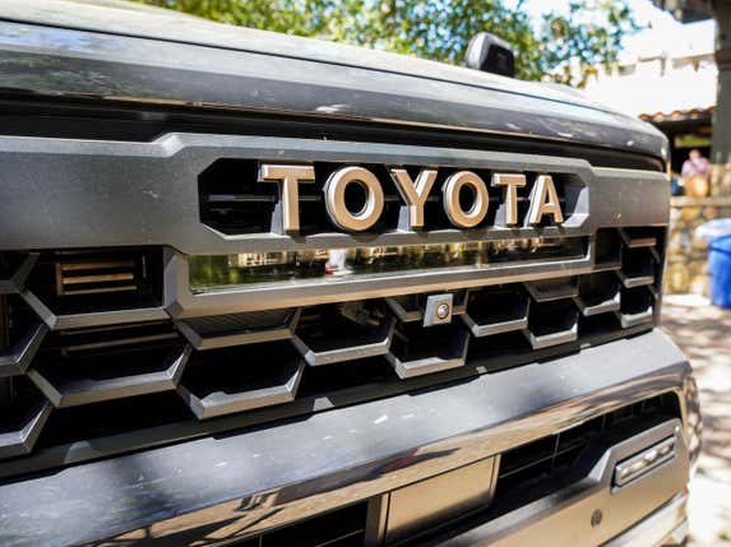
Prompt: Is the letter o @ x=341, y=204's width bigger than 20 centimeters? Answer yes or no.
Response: No.

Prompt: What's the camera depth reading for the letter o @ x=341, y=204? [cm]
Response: 115.7 centimeters.

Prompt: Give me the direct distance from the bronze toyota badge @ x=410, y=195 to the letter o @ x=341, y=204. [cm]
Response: 11.6 centimeters.

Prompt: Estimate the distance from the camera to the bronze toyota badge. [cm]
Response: 122.1 centimeters.

